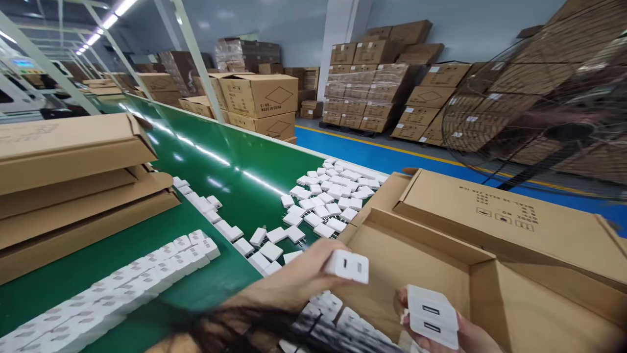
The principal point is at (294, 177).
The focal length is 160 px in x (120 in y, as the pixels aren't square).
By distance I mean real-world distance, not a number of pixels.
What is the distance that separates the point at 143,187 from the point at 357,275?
48.3cm

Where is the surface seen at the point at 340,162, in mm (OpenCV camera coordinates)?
(210, -89, 709)

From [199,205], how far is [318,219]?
387 mm

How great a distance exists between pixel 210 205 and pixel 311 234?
334 millimetres

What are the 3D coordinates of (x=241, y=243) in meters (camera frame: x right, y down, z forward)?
(-0.133, 0.219, 0.394)

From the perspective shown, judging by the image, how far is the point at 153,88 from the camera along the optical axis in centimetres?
222.9

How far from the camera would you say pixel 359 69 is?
1.992 meters

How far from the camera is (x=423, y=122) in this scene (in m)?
1.982

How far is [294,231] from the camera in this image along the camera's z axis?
1.374 feet

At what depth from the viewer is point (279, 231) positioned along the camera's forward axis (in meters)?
0.421

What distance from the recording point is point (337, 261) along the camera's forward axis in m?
0.194

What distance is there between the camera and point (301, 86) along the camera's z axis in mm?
3767

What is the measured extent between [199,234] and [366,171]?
0.626 metres

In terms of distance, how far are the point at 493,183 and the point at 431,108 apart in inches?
69.25

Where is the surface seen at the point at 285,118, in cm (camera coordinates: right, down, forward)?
(-6.4, -59.7, 119.1)

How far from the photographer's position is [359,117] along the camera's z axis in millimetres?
2377

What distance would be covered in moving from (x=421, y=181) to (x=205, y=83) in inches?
55.13

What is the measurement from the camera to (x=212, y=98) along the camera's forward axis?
3.591 ft
